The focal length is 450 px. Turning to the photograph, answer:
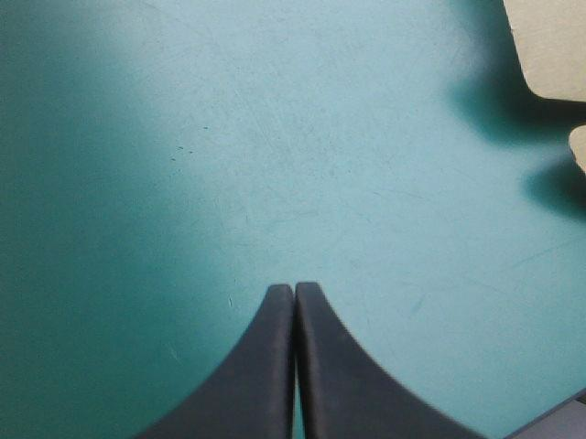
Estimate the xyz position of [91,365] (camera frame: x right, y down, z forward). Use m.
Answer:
(-0.148, 0.126, 0.341)

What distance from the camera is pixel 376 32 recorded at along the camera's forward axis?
47.0cm

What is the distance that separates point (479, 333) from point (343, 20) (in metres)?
0.330

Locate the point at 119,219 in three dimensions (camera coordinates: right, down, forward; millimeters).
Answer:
(-146, 19, 391)

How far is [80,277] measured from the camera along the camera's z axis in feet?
1.213

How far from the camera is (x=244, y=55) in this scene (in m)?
0.462

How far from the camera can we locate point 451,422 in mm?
60

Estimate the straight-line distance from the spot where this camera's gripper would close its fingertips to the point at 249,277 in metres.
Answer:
0.251

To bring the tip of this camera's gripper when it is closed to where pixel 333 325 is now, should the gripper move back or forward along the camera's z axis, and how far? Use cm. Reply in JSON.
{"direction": "back", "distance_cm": 2.7}

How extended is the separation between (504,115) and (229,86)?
0.860 ft

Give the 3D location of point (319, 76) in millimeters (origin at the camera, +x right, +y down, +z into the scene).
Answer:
(29, -120, 449)

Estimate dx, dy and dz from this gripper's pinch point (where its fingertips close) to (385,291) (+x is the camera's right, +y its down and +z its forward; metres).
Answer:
(0.073, 0.043, 0.238)

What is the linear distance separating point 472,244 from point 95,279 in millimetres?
308

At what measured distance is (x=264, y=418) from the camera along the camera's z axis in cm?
6.2

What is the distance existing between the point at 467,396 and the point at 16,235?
0.378 m

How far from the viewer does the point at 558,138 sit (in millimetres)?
411

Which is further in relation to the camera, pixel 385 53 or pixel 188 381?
pixel 385 53

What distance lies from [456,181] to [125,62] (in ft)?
1.115

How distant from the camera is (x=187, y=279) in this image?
36.7 centimetres

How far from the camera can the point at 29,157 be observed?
417mm

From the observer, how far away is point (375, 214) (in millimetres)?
386

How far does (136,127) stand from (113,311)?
0.171 metres

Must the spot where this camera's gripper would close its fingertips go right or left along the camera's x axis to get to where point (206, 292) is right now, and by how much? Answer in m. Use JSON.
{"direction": "left", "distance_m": 0.068}
